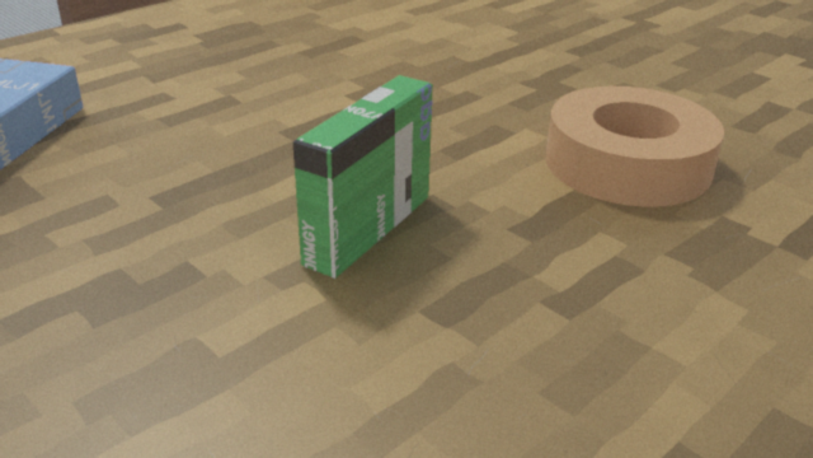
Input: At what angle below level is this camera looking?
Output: Approx. 33°.
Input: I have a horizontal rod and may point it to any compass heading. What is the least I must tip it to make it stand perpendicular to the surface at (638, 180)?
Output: Approx. 0°.
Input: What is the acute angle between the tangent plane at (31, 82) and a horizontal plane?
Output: Approx. 0°.
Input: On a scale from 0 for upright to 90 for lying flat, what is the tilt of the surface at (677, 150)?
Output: Approx. 90°.
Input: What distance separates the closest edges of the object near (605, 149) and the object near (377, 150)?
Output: Approx. 5 cm.
